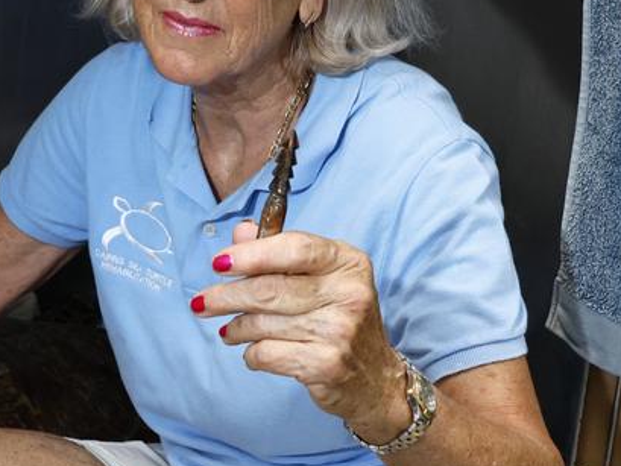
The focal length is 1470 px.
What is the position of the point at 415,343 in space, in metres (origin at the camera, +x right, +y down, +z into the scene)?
(0.08, 0.08, 1.08)

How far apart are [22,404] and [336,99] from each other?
48 cm

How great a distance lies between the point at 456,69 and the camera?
5.32 ft

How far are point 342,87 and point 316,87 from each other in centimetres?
2

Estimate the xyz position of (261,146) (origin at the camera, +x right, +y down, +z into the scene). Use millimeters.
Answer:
(-40, -70, 1193)

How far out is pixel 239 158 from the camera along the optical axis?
120 cm

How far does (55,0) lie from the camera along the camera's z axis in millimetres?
1718

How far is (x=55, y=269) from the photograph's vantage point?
4.55 feet

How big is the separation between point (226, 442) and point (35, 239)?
0.28m

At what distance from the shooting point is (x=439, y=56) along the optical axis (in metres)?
1.66

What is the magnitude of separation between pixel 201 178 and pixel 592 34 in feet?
1.08

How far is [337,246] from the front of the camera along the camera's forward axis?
86cm

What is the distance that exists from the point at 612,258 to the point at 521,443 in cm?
26

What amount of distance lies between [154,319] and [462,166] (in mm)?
282

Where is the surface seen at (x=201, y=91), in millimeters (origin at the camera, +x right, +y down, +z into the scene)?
(-89, -113, 1186)

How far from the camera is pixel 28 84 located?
175 centimetres

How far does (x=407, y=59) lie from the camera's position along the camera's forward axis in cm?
173

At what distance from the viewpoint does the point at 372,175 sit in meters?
1.12
